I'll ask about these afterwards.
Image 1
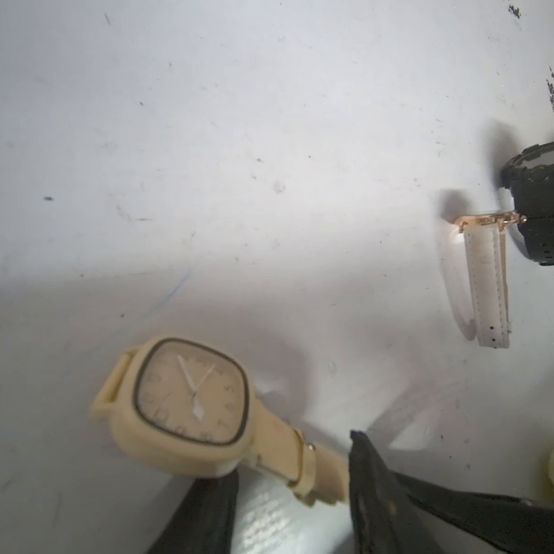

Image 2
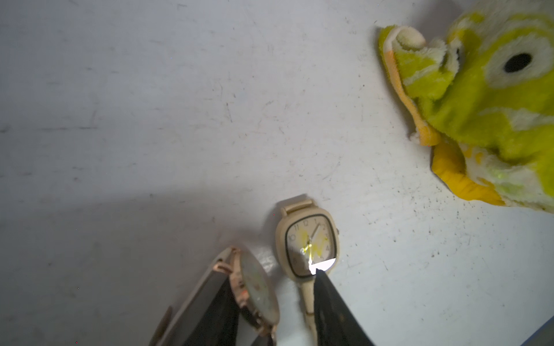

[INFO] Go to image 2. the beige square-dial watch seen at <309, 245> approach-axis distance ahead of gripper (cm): 1.1
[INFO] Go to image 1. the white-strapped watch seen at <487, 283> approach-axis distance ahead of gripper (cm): 7.4
